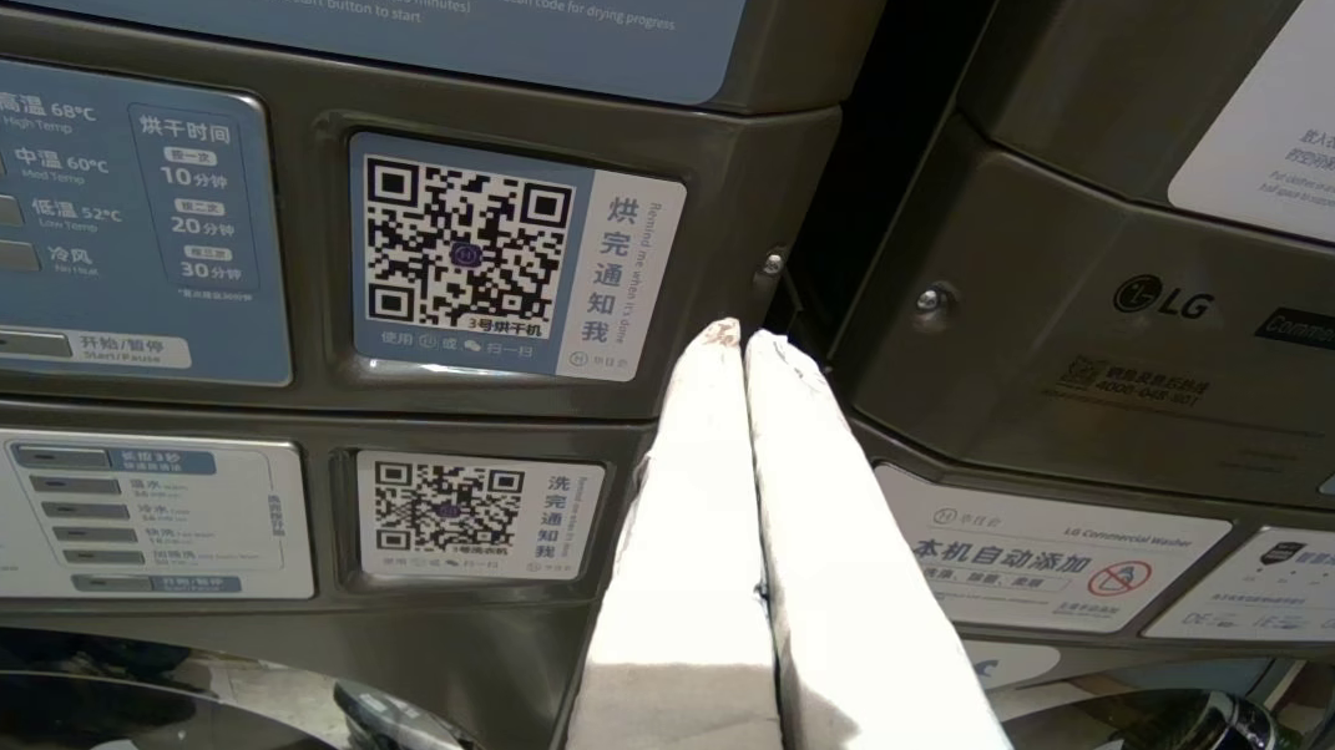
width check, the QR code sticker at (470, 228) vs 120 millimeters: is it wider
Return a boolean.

false

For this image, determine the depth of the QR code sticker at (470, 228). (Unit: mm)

around 254 millimeters

